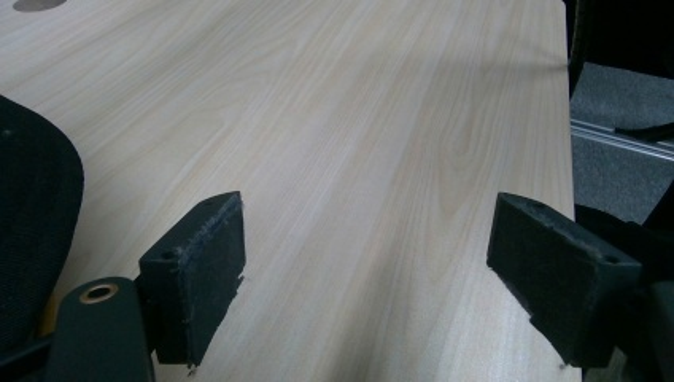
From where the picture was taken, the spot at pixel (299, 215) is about 7.7 in away.
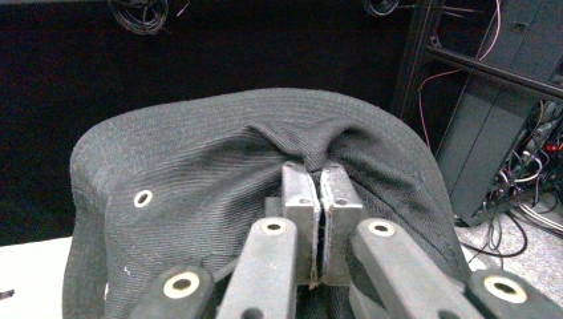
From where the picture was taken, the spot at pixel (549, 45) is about 35.9 in away.
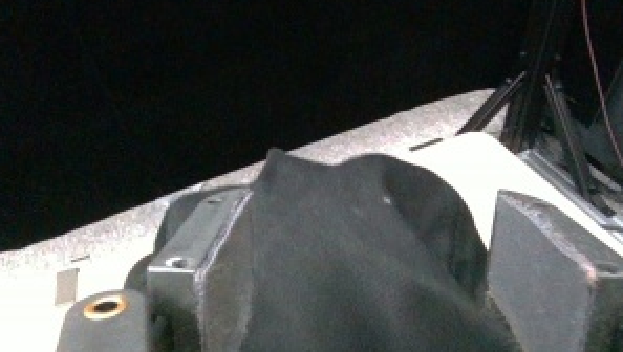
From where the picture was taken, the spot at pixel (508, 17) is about 50.2 in away.
